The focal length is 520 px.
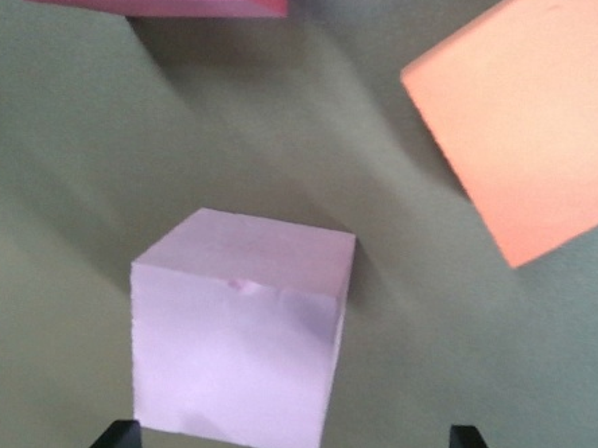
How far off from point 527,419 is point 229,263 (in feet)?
0.49

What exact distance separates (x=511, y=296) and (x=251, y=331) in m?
0.11

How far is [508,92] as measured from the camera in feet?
0.41

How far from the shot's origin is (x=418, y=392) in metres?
0.22

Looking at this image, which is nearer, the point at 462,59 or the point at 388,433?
the point at 462,59

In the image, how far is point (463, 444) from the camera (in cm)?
13.2

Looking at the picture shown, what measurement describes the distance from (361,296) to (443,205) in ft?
0.16

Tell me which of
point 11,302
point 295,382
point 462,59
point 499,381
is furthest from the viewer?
point 11,302

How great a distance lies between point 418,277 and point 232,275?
83 mm

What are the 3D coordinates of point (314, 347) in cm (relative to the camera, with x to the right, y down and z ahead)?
(0.5, 3.6, 15.0)

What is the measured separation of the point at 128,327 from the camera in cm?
23.3

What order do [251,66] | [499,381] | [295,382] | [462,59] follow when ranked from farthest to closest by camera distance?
[499,381] > [251,66] > [295,382] > [462,59]

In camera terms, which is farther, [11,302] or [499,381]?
[11,302]

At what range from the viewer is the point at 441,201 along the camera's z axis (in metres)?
0.19

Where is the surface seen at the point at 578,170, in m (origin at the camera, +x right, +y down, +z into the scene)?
(0.069, -0.013, 0.126)

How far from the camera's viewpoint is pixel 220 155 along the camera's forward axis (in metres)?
0.20

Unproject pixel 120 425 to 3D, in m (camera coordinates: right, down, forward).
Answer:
(-0.049, 0.056, 0.143)

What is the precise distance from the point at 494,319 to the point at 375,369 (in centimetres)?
5.4

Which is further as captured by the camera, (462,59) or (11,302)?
(11,302)

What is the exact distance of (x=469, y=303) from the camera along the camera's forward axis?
0.666 feet

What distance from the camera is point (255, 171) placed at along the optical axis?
0.20 meters

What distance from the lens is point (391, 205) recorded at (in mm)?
197

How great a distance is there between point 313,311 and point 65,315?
14.2 cm
